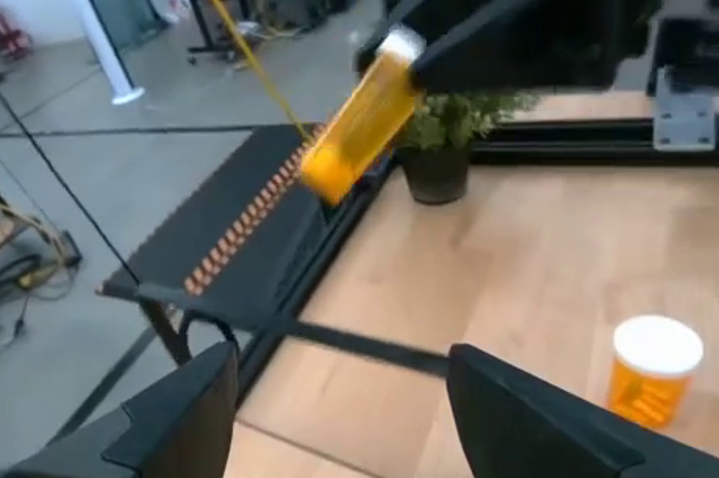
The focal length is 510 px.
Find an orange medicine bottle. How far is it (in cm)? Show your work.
Pixel: (385, 99)
Edge pixels: (347, 101), (395, 133)
Size in pixels = √((395 - 347)² + (133 - 101)²) = 58 px
True size ≈ 2.2 cm
Depth = focal length × true size / size in pixels = 510 × 2.2 / 58 = 19.3 cm
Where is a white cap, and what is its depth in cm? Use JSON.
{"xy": [655, 342], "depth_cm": 30.4}
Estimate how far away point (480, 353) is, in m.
0.098
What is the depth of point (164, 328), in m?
0.312
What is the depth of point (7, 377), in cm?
188.1
